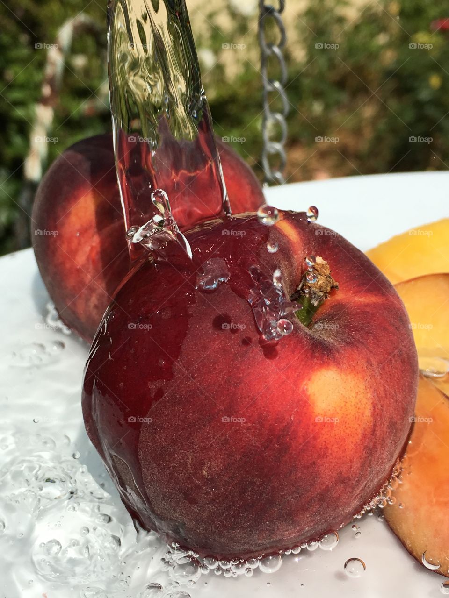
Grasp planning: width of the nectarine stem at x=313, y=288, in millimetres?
About 6 mm
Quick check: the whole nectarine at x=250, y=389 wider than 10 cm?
No
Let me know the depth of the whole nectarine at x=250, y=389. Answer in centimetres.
About 19.1 cm
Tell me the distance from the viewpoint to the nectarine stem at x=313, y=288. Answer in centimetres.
About 20.6 cm
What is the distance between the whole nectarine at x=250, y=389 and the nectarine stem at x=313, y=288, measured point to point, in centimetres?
About 2.7 cm
